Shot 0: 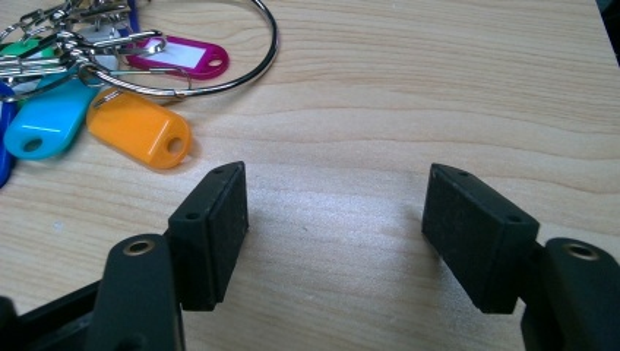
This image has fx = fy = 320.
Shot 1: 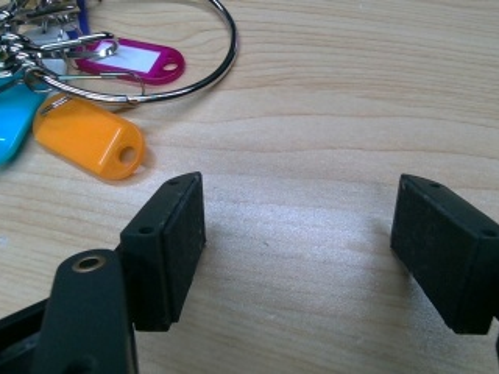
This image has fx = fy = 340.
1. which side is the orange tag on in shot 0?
Left
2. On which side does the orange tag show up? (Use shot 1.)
Left
